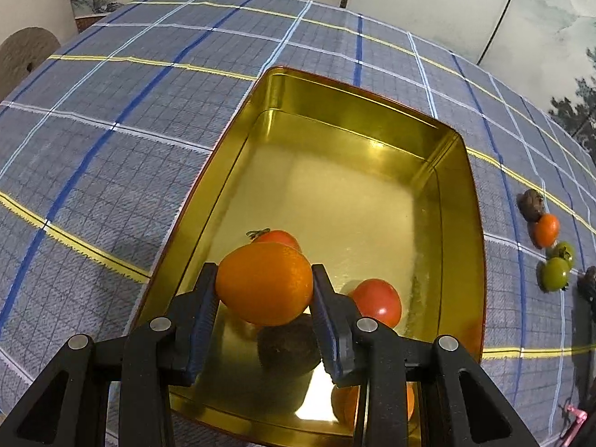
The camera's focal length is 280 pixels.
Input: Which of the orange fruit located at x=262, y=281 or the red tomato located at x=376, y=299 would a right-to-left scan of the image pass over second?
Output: the orange fruit
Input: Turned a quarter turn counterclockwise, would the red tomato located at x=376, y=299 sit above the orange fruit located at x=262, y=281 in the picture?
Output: yes
